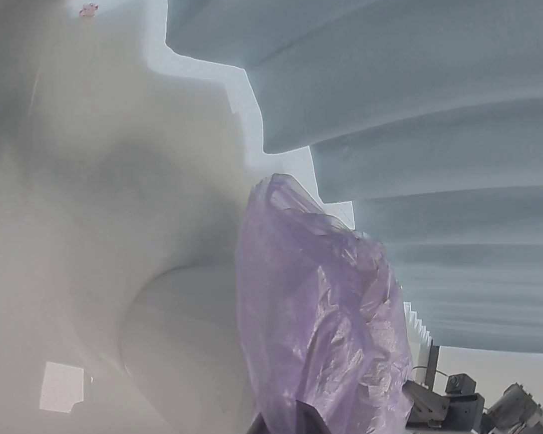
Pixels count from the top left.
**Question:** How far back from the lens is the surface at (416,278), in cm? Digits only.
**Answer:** 84.2

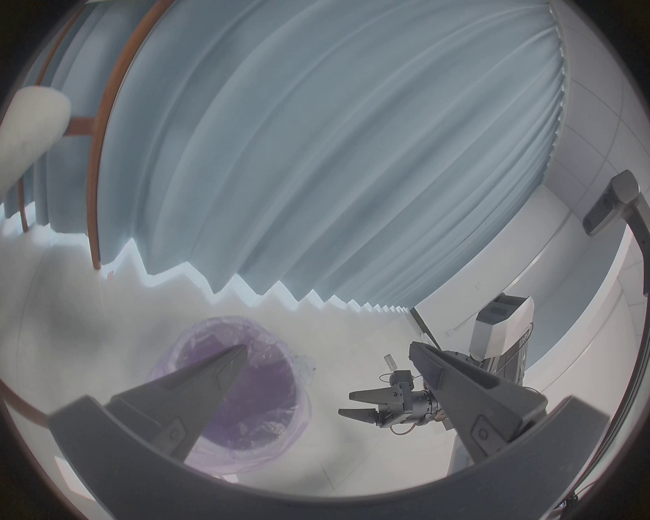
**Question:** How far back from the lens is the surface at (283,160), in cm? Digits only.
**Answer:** 33.9

